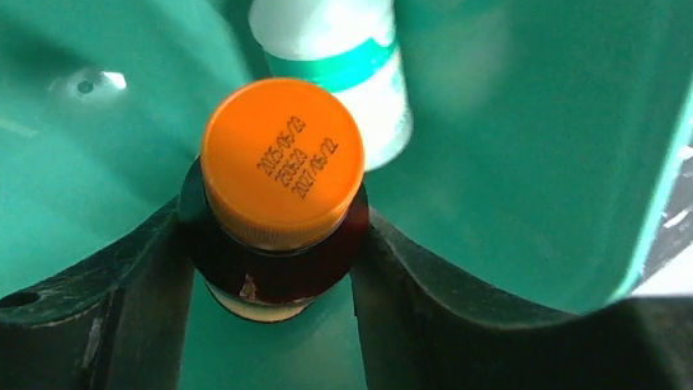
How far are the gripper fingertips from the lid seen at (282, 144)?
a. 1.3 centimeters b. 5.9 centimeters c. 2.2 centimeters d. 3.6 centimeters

b

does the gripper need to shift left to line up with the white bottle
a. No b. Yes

a

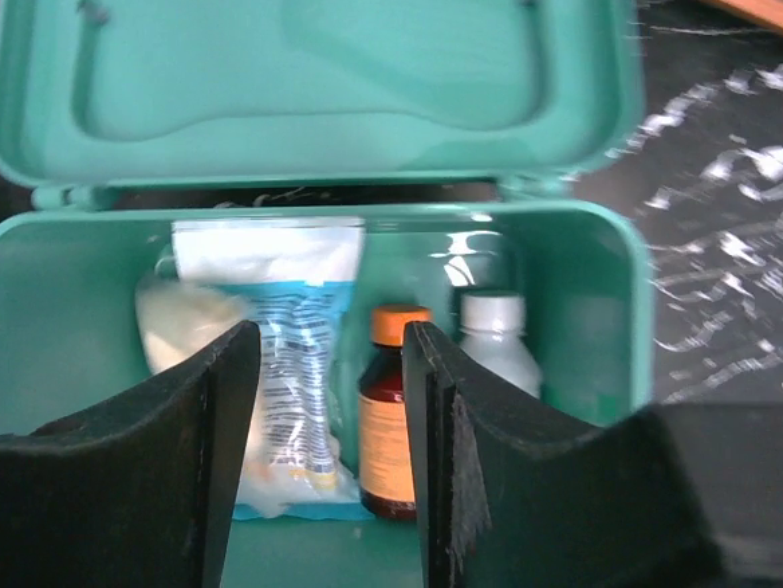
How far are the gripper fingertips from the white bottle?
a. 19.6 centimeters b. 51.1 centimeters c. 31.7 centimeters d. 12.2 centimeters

d

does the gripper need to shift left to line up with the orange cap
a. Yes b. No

b

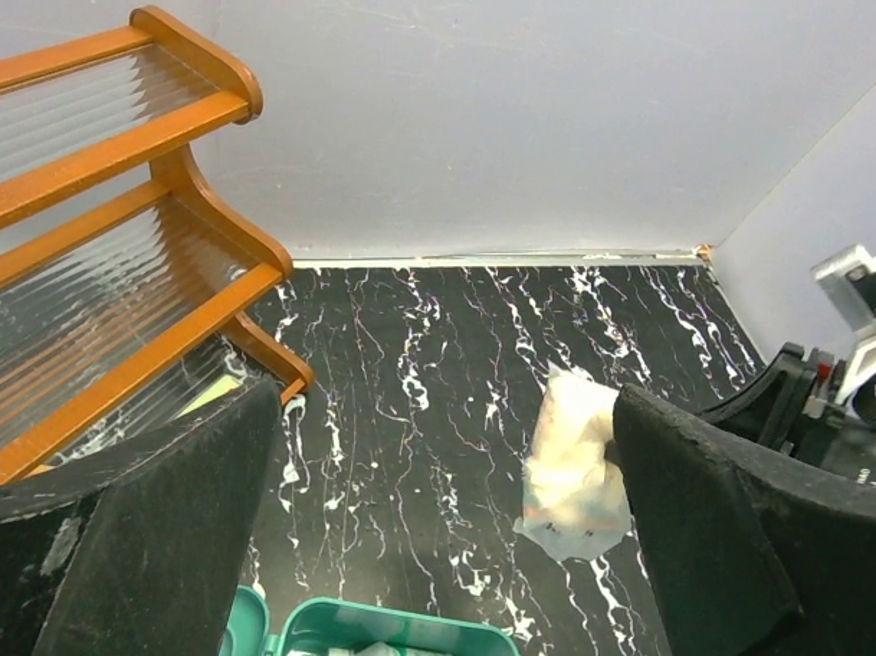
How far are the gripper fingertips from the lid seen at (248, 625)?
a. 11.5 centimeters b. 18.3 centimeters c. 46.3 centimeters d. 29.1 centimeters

d

